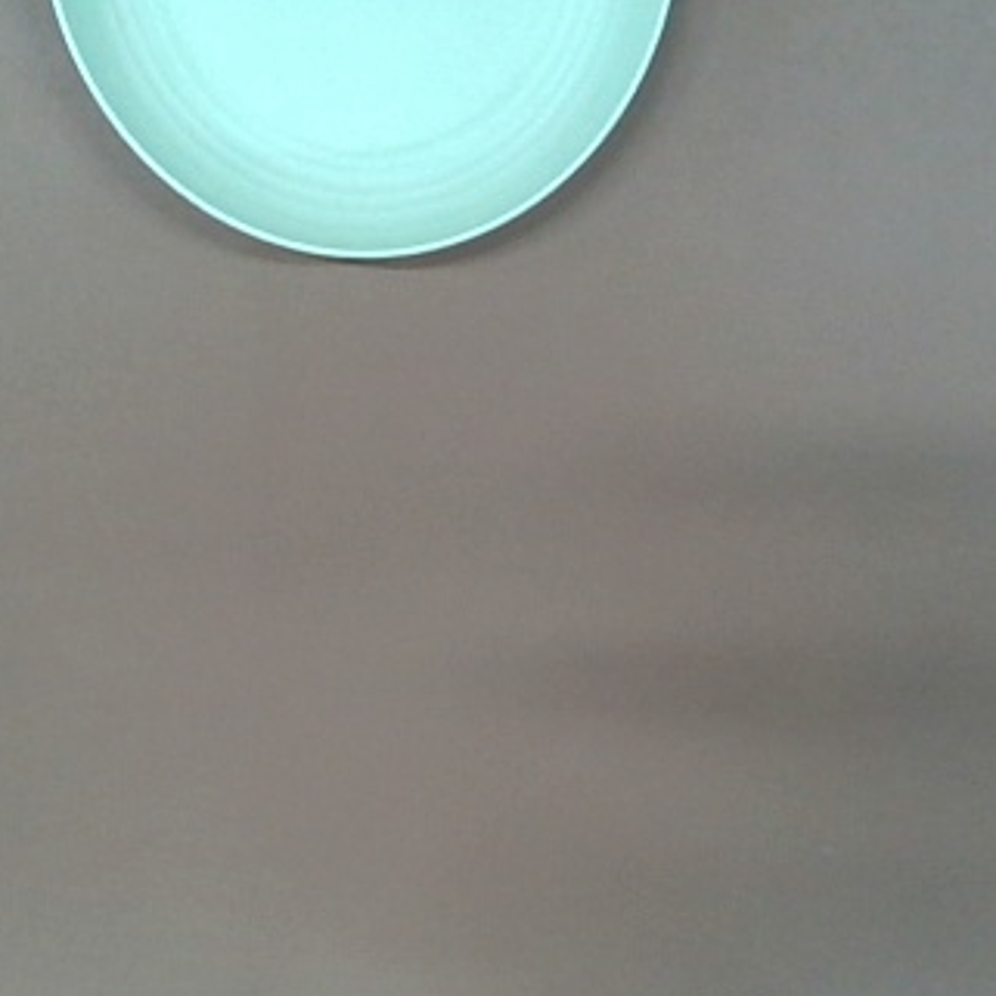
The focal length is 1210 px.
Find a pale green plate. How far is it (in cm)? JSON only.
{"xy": [367, 48], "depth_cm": 44.8}
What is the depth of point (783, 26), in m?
0.452
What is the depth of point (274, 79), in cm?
45.1
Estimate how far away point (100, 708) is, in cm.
53.8
